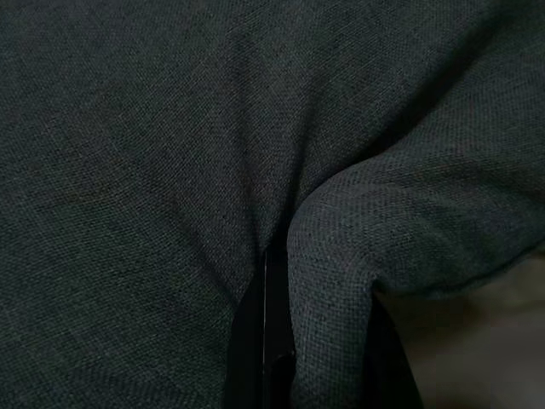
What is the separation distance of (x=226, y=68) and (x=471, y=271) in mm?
82

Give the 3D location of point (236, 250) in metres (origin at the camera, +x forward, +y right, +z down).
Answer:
(0.090, -0.009, 0.013)

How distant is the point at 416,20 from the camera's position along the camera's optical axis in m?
0.092

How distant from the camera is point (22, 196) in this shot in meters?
0.085

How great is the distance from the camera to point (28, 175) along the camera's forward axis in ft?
0.284

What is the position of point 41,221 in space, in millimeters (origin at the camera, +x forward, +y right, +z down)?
(83, -56, 5)

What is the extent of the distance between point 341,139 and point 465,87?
37 mm

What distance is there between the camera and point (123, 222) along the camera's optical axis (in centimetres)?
8.4

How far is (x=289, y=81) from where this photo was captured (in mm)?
91

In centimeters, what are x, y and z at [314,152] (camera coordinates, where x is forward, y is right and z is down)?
(9.1, 1.1, -1.3)

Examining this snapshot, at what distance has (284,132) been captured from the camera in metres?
0.091

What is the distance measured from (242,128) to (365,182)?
3.6cm

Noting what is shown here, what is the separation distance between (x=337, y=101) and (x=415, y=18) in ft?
0.101

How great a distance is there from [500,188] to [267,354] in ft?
0.225

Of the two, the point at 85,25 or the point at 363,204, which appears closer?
the point at 363,204

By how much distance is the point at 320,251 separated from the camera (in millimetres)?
68

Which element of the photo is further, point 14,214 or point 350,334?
point 14,214

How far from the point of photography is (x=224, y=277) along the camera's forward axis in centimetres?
8.8

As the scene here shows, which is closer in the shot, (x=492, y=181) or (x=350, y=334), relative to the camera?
(x=350, y=334)

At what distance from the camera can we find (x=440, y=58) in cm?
9.1
